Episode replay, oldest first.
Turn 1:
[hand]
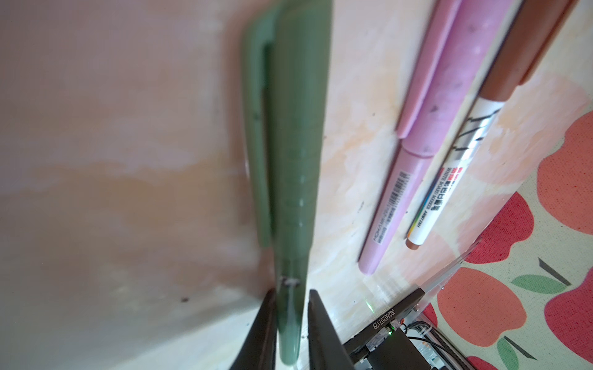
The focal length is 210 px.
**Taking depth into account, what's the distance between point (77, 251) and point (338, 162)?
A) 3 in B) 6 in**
A

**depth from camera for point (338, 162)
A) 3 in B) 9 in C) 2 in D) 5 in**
A

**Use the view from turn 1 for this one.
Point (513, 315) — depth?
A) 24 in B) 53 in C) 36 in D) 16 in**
D

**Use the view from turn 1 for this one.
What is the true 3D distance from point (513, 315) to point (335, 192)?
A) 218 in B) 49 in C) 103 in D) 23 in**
D

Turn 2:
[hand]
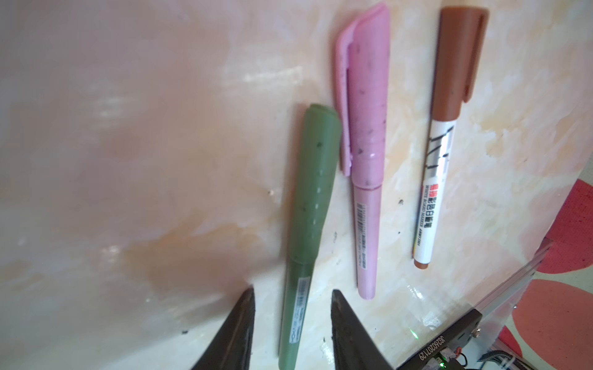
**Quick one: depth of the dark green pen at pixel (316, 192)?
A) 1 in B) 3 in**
B

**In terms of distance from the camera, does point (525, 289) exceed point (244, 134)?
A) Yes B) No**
A

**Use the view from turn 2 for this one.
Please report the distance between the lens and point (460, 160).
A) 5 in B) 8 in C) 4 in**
A

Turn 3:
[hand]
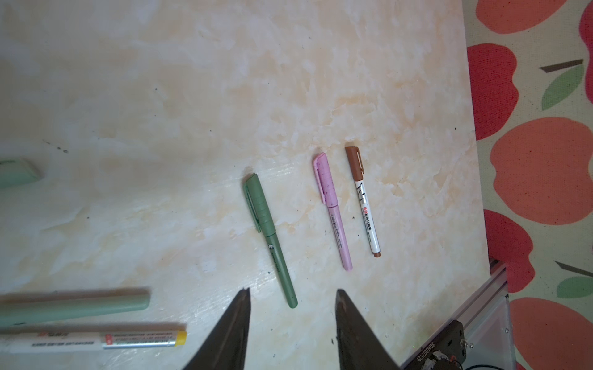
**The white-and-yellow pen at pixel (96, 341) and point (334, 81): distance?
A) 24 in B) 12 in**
B

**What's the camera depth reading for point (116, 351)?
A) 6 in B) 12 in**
A

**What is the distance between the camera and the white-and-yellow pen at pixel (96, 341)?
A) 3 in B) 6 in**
B

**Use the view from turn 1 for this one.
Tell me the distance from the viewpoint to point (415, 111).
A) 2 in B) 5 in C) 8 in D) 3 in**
D

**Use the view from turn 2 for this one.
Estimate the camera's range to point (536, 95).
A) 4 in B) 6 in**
B

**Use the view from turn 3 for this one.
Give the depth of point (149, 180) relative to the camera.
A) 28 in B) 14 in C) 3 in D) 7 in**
D

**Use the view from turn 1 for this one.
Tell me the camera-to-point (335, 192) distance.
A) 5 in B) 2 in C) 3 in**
C

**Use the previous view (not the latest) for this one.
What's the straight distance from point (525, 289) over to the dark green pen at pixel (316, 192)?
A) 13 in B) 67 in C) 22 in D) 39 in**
C

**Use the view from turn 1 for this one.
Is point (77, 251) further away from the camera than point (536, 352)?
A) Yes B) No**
B

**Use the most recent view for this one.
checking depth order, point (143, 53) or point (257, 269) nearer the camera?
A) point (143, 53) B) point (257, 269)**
A

